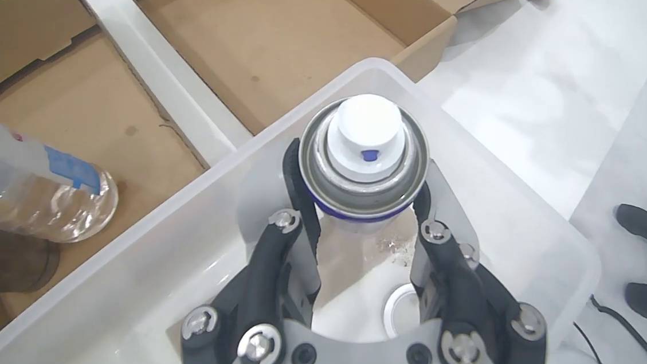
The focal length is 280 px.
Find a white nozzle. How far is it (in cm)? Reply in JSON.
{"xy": [365, 139], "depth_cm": 8.4}
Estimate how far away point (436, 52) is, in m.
0.279
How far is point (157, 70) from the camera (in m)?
0.287
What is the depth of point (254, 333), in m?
0.061
